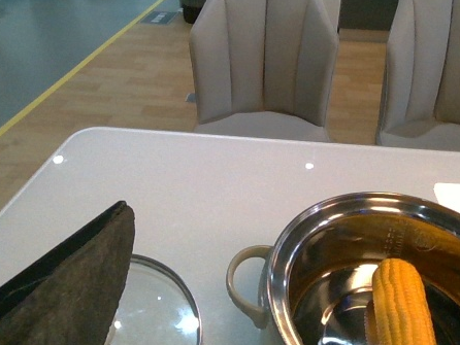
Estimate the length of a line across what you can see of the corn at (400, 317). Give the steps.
Physical size ≈ 4.6 cm
Endpoints: (376, 323), (430, 312)
Size in pixels = √((430 − 376)² + (323 − 312)²) = 55 px
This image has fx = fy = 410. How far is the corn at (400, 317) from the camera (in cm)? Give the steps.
Distance from the camera = focal length × physical size ÷ size in pixels = 410 × 4.6 ÷ 55 = 34.3 cm
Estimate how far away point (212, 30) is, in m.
1.308
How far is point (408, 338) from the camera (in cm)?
31.5
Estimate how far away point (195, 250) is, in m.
0.555
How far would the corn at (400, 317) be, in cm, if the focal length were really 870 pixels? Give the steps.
Distance from the camera = focal length × physical size ÷ size in pixels = 870 × 4.6 ÷ 55 = 72.8 cm
